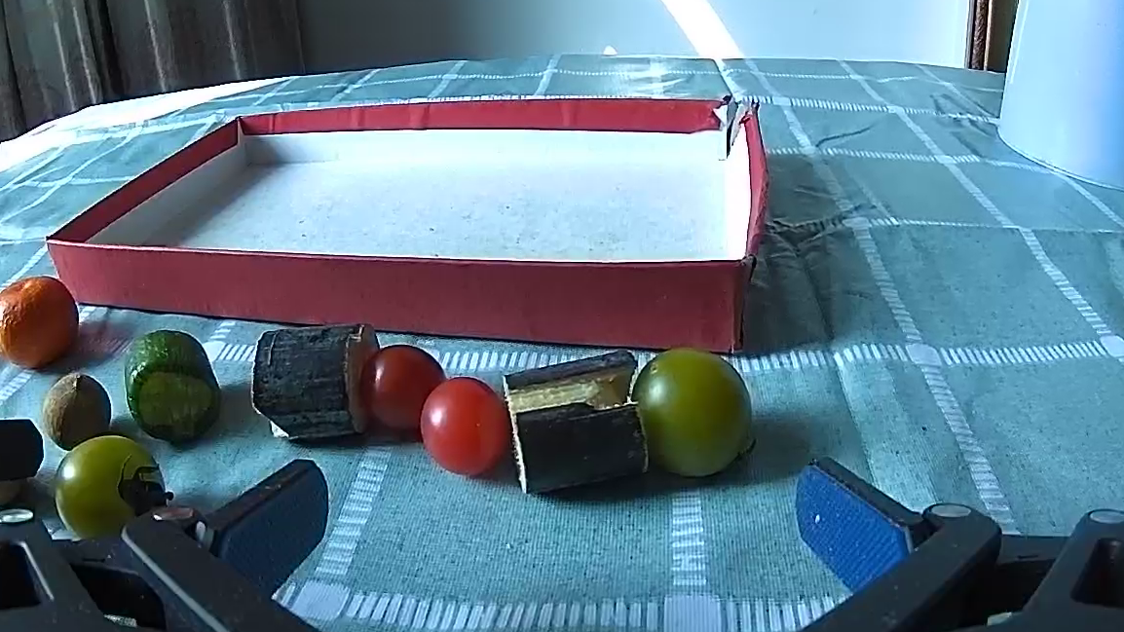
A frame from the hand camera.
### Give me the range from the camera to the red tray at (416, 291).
250 mm

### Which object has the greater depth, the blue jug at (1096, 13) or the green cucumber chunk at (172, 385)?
the blue jug

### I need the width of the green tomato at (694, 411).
30 mm

